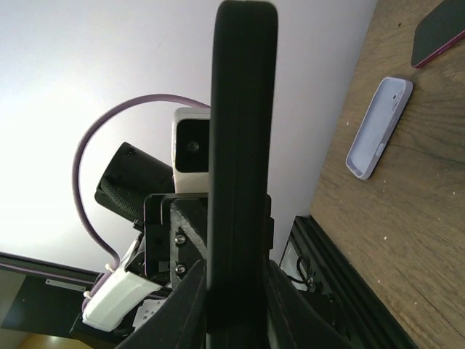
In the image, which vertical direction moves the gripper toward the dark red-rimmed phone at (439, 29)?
Up
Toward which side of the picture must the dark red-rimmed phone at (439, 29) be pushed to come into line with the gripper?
Left
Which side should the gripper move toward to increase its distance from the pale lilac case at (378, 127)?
Left
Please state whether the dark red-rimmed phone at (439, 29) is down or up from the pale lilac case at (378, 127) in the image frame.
Up
